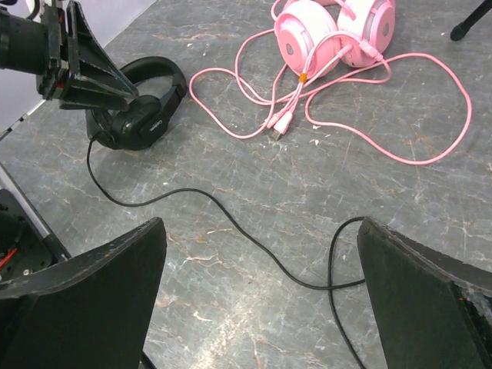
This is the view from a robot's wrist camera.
Question: Which half of the picture would contain the black headset seen at (129, 130), left or right, after a flip that keeps the left and right edges where they are?
A) right
B) left
Answer: B)

Question: Which way do you tap the black headset seen at (129, 130), right or left in this view, to open the gap between it and the pink headphones seen at (306, 28)?
A) right
B) left
Answer: B)

